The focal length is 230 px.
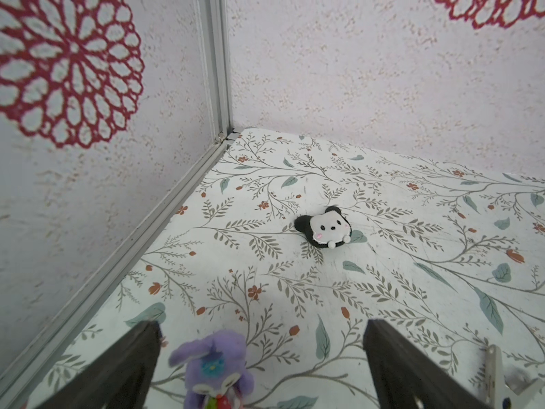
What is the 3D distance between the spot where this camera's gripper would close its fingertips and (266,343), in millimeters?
102

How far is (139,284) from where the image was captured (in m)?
0.21

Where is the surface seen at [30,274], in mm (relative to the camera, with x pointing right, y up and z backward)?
(-227, -62, -210)

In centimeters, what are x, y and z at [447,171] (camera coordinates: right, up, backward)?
(25.9, 4.5, -34.3)

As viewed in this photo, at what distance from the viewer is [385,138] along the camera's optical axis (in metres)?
0.40

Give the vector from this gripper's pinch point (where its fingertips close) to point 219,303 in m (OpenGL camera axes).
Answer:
(-0.045, -0.032, -0.106)

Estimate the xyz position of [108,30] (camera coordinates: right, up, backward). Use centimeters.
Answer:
(-17.0, 16.9, -23.1)

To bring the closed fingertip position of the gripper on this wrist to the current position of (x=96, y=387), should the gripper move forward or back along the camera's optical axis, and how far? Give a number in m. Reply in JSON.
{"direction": "back", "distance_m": 0.036}

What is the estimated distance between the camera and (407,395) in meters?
0.08

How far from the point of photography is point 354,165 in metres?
0.35

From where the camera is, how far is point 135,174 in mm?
303

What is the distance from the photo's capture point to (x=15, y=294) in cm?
20.1

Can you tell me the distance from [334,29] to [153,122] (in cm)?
28.9

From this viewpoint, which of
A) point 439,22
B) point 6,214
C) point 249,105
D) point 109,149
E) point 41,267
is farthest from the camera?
point 249,105

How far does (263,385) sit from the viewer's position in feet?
0.54

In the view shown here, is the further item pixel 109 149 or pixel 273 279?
pixel 109 149

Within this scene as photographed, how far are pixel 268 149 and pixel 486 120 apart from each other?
326 mm

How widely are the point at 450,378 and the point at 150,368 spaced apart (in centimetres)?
9.8

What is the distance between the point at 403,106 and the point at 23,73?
44.8 cm

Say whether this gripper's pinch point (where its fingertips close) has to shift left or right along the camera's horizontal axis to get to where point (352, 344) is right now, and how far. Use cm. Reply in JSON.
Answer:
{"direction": "right", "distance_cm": 6.5}

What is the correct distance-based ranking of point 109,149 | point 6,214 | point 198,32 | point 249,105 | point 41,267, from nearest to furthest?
point 6,214 → point 41,267 → point 109,149 → point 198,32 → point 249,105

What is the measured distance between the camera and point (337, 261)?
0.23 m

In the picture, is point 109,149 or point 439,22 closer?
point 109,149

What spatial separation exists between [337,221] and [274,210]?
78 millimetres

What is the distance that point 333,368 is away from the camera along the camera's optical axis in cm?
17.2

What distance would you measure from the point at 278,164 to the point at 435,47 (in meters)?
0.26
